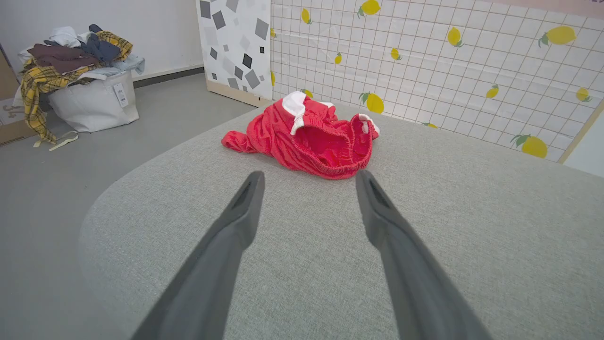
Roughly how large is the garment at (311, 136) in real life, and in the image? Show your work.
True size: about 15.6 cm
Edge pixels: (255, 117), (370, 156)
Size in pixels = sqrt((370 - 255)^2 + (156 - 117)^2) = 121 px
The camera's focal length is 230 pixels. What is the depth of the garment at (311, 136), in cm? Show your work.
Depth = focal length * true size / size in pixels = 230 * 15.6 / 121 = 29.7 cm
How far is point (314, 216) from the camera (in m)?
0.25
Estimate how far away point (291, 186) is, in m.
0.28
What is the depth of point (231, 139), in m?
0.33
